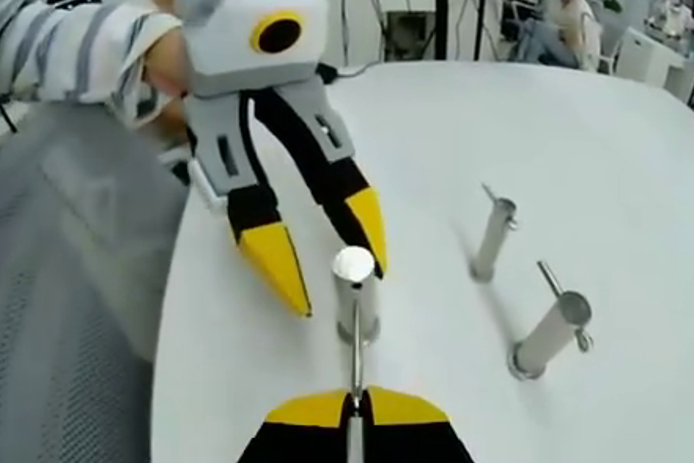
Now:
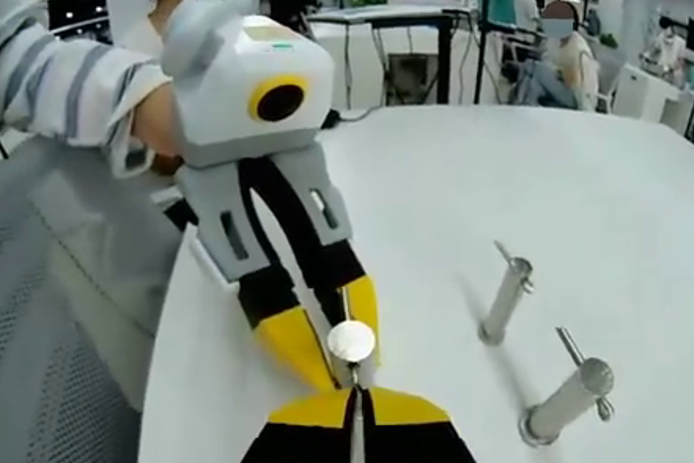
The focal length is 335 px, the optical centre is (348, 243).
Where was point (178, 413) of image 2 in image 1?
[190, 354]
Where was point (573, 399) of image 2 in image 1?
[555, 331]
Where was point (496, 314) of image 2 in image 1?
[485, 252]
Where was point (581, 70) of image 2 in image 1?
[583, 31]
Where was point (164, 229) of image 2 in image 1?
[171, 184]
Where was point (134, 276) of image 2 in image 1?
[144, 231]
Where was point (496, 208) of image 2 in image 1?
[489, 158]
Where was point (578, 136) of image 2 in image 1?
[574, 94]
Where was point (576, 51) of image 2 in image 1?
[578, 12]
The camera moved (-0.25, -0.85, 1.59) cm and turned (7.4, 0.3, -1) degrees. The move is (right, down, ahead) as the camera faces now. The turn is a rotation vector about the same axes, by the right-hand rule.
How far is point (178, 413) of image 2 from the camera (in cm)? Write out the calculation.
Same point in image 1: (190, 354)
Lens distortion: too large to triangulate
Estimated depth ≈ 16.2 cm
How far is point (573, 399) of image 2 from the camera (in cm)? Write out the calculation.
Same point in image 1: (555, 331)
Lens distortion: too large to triangulate
Estimated depth ≈ 10.9 cm
